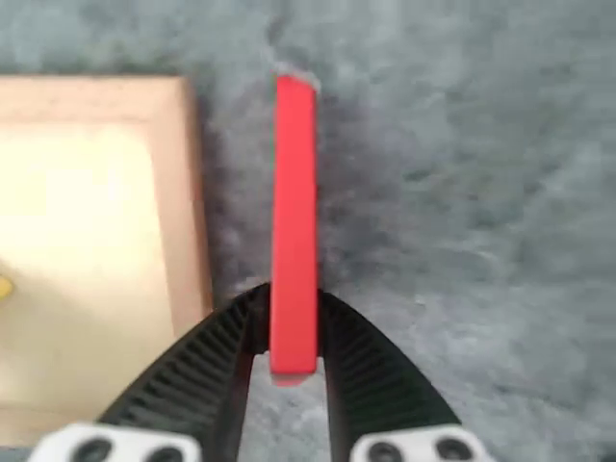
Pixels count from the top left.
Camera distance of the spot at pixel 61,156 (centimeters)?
12.3 cm

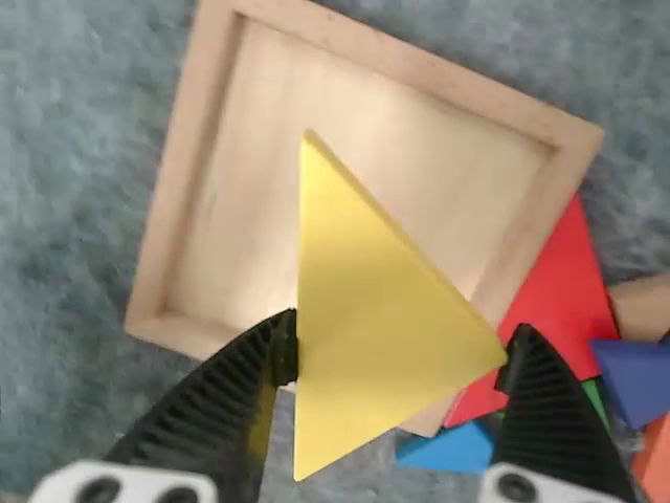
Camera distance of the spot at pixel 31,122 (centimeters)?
16.0 cm

